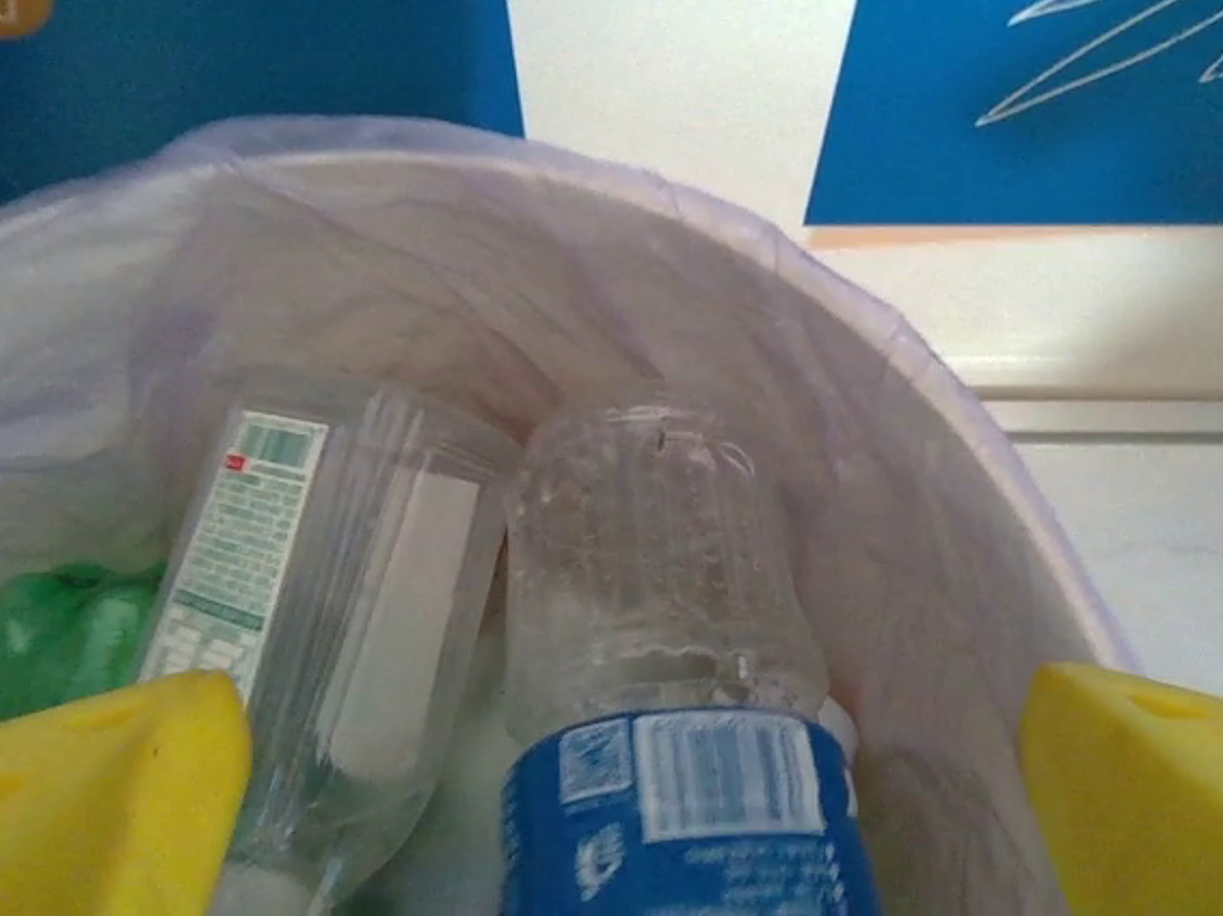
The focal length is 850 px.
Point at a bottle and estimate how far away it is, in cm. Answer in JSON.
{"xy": [336, 554], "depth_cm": 17.3}
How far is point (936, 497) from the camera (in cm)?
14.8
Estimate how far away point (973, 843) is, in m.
0.160
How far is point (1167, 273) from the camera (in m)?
0.417
